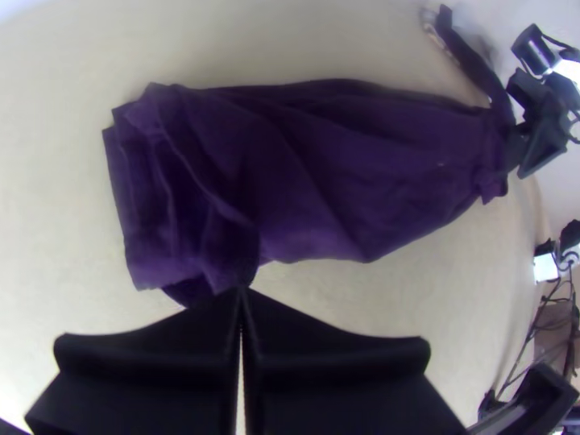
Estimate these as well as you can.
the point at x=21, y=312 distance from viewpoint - 110 mm
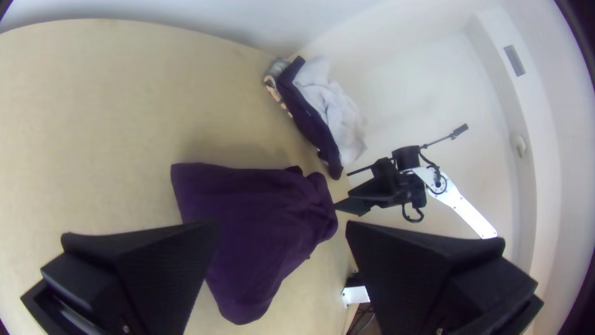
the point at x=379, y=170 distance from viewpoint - 418 mm
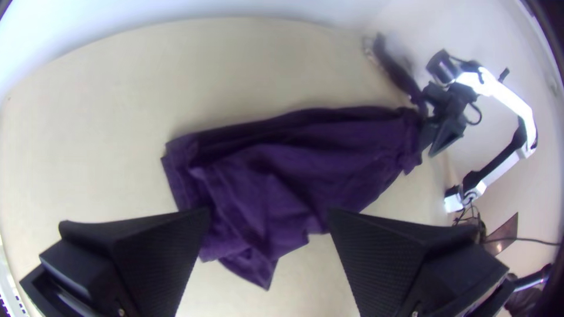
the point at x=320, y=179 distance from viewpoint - 246 mm
